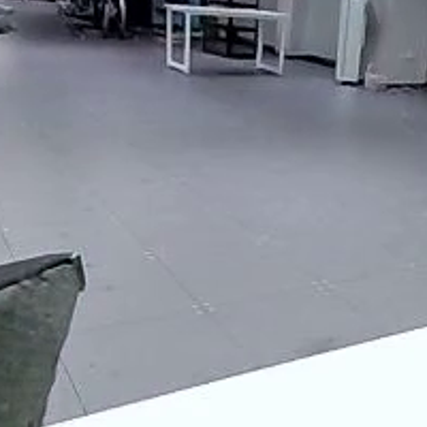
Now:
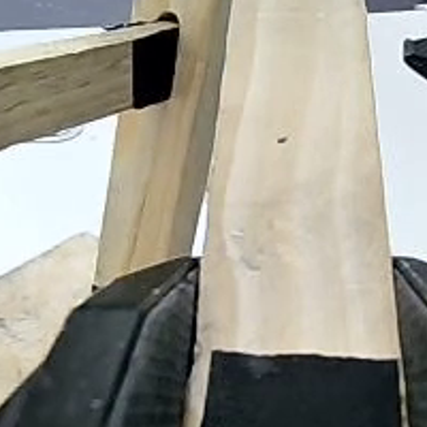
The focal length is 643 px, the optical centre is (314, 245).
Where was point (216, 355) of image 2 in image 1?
out of view
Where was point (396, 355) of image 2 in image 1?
out of view
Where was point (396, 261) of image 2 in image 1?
out of view
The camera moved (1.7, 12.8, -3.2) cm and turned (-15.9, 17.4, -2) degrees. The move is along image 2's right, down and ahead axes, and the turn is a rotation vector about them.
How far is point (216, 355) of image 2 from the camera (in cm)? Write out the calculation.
Match in image 1: out of view, so can't triangulate
Depth ≈ 8.7 cm
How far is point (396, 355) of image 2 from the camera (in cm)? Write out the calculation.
Match in image 1: out of view, so can't triangulate
Depth ≈ 8.7 cm
